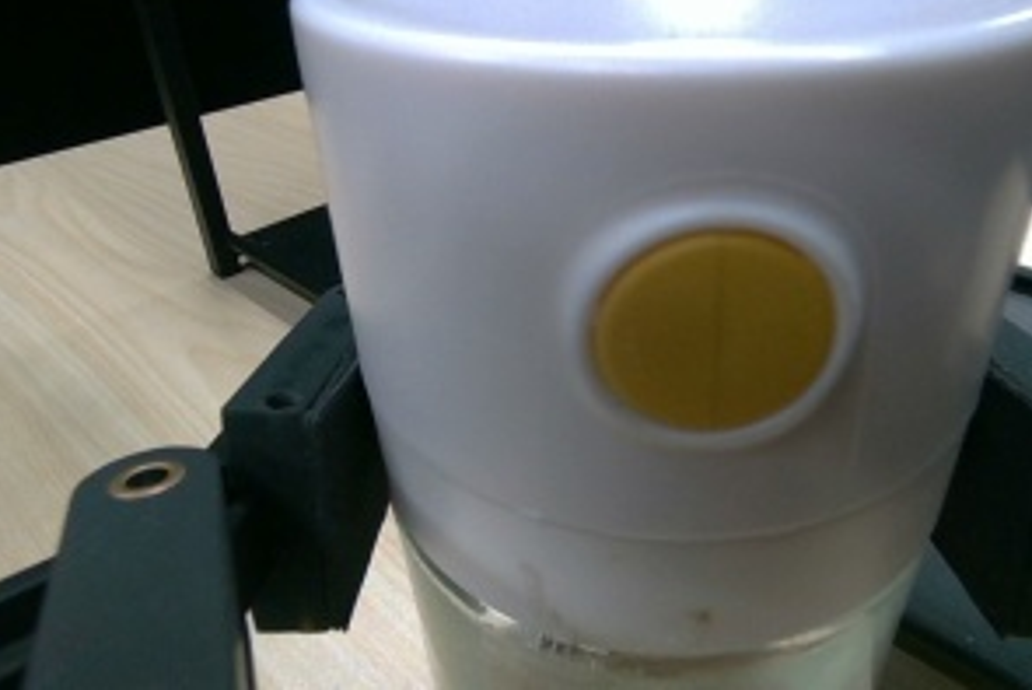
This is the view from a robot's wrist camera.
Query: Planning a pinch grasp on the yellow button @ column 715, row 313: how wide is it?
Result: 0.017 m
